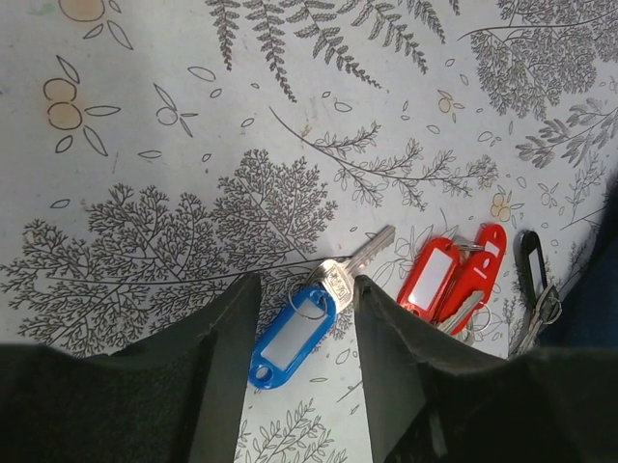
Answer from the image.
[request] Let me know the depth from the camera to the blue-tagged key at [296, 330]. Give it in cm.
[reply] 16.0 centimetres, roughly.
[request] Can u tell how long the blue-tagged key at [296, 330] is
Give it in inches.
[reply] around 1.9 inches
